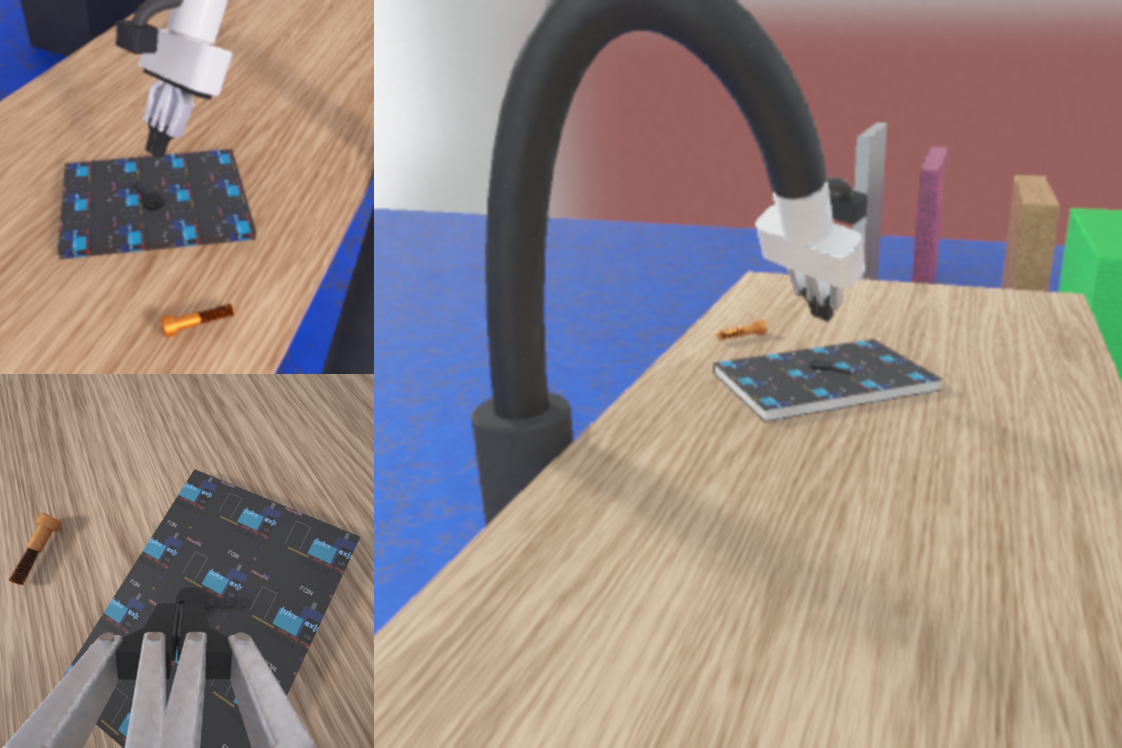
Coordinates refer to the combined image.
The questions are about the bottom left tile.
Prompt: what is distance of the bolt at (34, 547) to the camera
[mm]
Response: From where the picture was taken, the bolt at (34, 547) is about 202 millimeters away.

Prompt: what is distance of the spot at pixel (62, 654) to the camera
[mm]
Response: From where the picture was taken, the spot at pixel (62, 654) is about 186 millimeters away.

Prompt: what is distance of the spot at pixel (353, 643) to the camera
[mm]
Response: From where the picture was taken, the spot at pixel (353, 643) is about 147 millimeters away.

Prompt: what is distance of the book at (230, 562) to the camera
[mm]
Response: From where the picture was taken, the book at (230, 562) is about 165 millimeters away.

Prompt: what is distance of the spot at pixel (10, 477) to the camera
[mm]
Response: From where the picture was taken, the spot at pixel (10, 477) is about 249 millimeters away.

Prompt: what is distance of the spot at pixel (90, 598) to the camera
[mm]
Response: From where the picture was taken, the spot at pixel (90, 598) is about 194 millimeters away.

